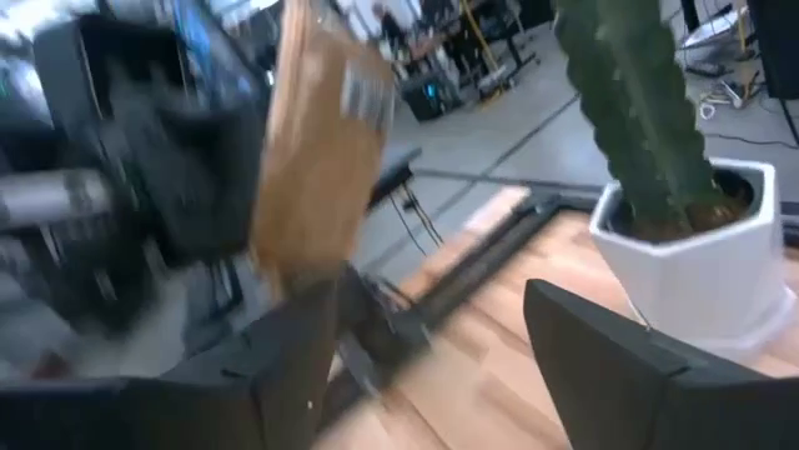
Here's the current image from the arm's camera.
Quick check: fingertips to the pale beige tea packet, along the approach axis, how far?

Estimated 1.3 cm.

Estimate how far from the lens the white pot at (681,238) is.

Roughly 33.5 cm from the viewpoint.

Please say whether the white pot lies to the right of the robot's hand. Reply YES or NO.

YES.

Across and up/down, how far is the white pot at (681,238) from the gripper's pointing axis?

Move 22.7 cm to the right and 7.0 cm down.

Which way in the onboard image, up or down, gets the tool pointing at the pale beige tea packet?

Go up.

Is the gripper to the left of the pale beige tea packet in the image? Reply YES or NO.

NO.

